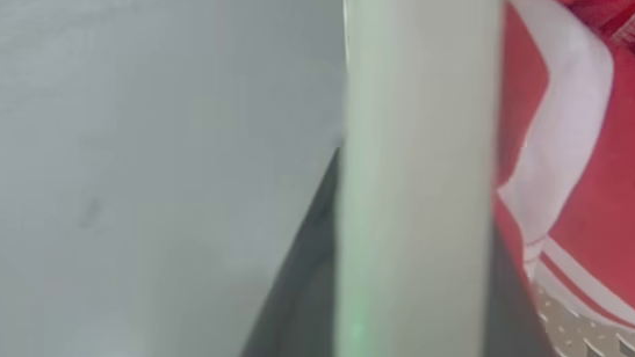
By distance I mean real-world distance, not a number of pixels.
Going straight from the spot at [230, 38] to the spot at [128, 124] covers 66 millimetres.
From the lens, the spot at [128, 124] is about 283 millimetres away.
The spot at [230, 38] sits 257 millimetres from the camera.
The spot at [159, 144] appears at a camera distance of 289 millimetres.
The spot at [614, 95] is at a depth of 128 millimetres.
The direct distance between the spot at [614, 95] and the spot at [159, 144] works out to 218 millimetres.
